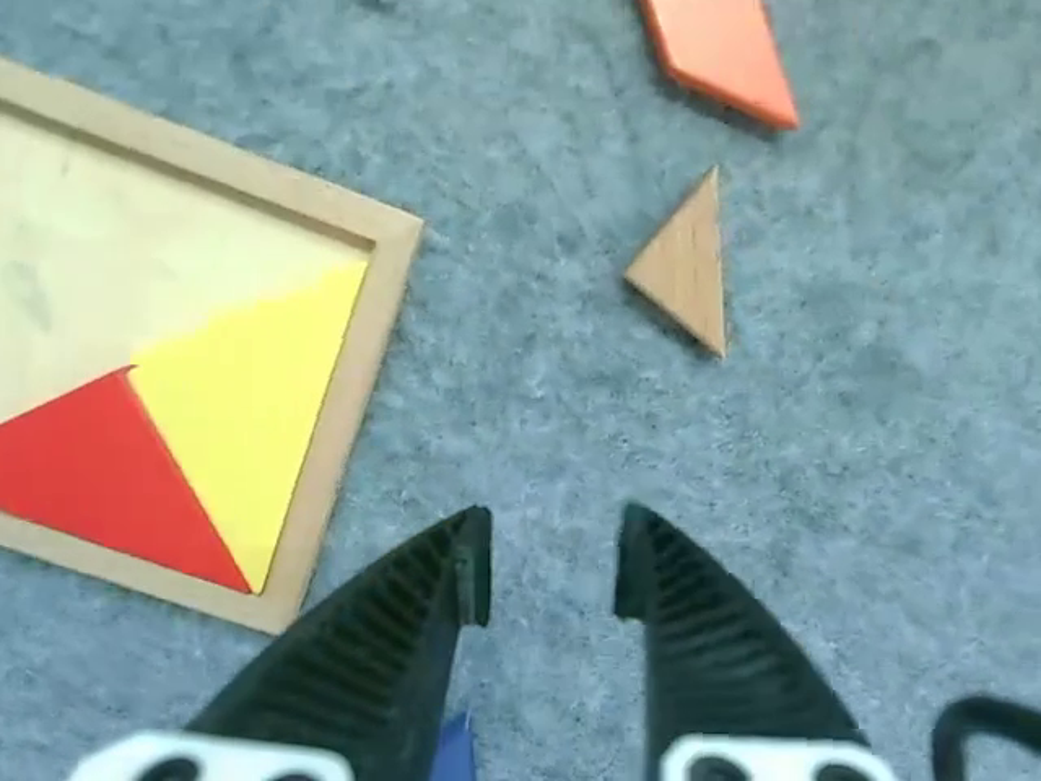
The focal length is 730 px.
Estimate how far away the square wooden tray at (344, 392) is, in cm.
19.3
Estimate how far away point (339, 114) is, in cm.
18.5
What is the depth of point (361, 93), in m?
0.184
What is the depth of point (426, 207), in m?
0.189
